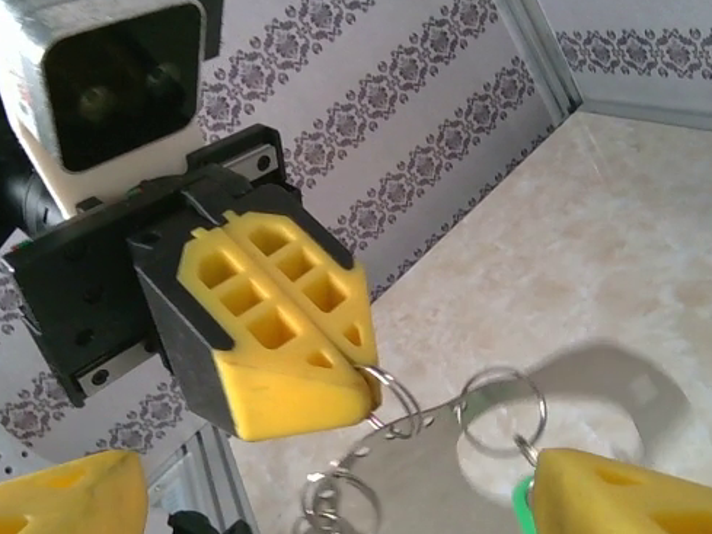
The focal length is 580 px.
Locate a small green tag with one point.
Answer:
[523, 511]

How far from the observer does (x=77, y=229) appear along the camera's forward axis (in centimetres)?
15.5

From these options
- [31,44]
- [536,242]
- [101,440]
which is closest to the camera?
[31,44]

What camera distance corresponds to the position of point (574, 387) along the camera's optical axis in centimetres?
55.8

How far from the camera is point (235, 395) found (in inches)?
5.69

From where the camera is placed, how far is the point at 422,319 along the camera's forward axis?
750 millimetres

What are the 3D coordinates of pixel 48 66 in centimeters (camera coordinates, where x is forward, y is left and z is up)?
(11.8, 6.5, 4.3)

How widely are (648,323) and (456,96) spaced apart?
1.473 feet

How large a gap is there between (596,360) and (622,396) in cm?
4.9

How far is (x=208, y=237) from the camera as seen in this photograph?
15.9 cm

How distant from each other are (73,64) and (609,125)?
80.1 centimetres

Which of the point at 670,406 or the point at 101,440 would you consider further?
the point at 101,440

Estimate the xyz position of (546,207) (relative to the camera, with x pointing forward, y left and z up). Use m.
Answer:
(0.756, -0.249, 0.078)

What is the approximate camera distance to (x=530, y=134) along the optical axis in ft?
3.057

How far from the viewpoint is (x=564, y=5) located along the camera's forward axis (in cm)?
78.1

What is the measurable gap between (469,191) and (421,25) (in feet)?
0.873

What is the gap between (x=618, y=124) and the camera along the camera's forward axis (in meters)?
0.785
